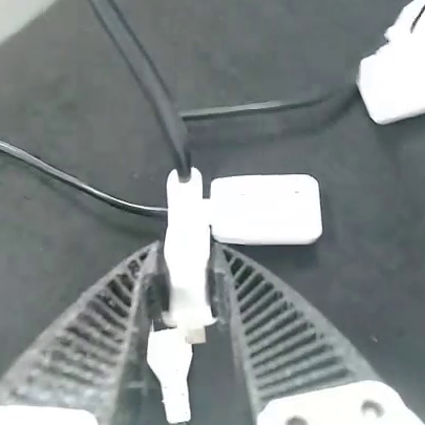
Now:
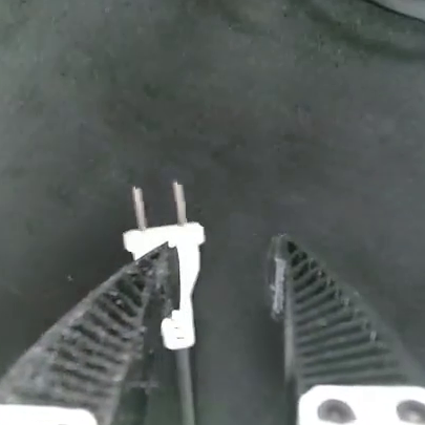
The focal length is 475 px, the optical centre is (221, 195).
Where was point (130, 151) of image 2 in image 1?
hidden
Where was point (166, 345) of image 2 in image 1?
[166, 423]
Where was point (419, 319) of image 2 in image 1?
hidden
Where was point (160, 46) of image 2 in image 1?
[158, 207]
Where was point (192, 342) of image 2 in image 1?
[186, 419]
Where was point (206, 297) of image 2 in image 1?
[195, 381]
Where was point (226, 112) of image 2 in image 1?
hidden
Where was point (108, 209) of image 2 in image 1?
hidden
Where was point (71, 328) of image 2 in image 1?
on the gripper
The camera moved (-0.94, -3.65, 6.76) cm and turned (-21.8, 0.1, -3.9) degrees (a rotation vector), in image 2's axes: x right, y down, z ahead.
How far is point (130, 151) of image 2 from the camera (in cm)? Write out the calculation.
Match in image 1: hidden, so can't triangulate
Estimated depth ≈ 15.7 cm
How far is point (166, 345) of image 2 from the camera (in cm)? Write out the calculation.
Match in image 1: (166, 423)
Lens distortion: small
Corrected for the turn = (166, 423) rotated by (21.8, -0.1, 3.9) degrees = (162, 223)
Parallax in y = 223 - 345 = -122 px
Pixels from centre = 223 - 195 = 28 px
Depth = (focal length · move down - pixels from centre · move ahead) / parallax = (475 · (-3.65) - 28 · 6.76) / (-122) = (-1733.75 - 189.28) / (-122) = -1923.03 / (-122) = 15.8 cm
